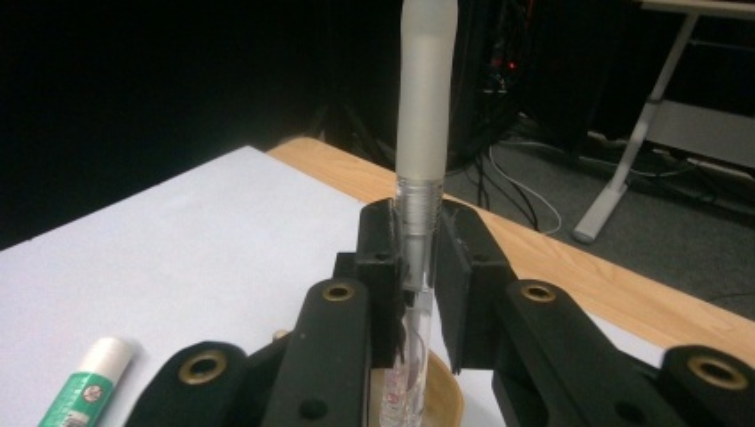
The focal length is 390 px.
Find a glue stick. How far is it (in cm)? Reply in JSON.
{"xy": [77, 408], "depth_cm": 21.8}
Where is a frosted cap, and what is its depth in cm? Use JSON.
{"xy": [109, 356], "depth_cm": 24.4}
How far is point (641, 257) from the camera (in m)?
1.27
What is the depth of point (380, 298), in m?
0.08
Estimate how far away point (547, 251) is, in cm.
38.7
